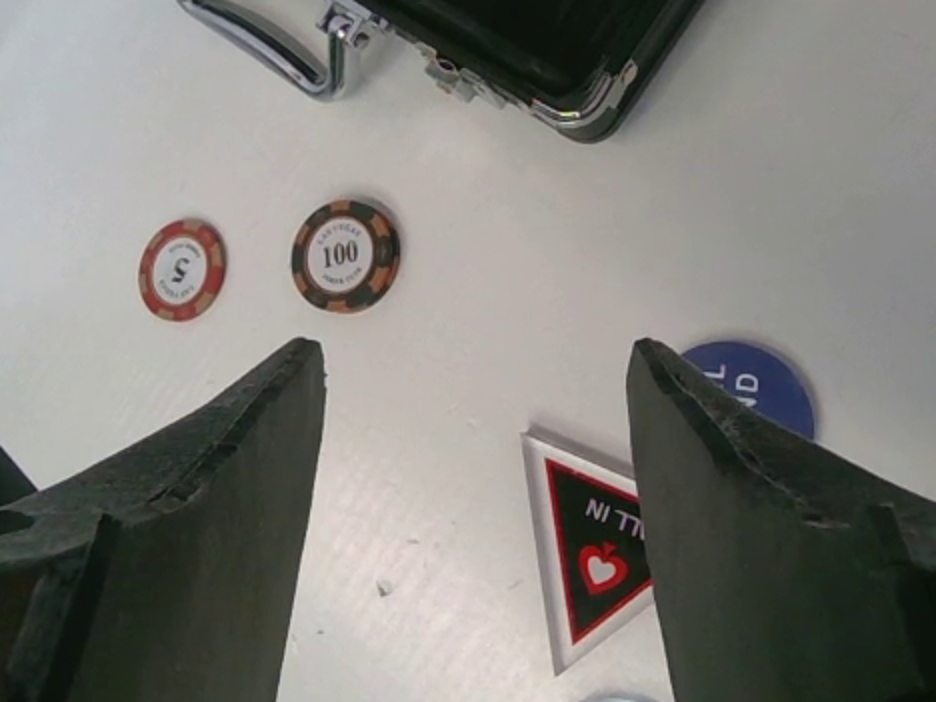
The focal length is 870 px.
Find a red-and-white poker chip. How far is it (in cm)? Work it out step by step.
Position in the image: (181, 273)
Edges: (182, 221), (182, 321)
Span in the image = 321 - 221 = 100 px
Actual span: about 4.0 cm
Distance from the camera = focal length * actual span / span in the image = 870 * 4.0 / 100 = 34.8 cm
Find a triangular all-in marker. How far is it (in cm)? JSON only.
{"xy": [587, 517], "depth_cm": 26.2}
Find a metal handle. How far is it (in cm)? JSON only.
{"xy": [251, 33], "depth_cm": 33.6}
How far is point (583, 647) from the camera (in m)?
0.256
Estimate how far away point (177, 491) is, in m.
0.083
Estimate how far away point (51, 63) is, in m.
0.387
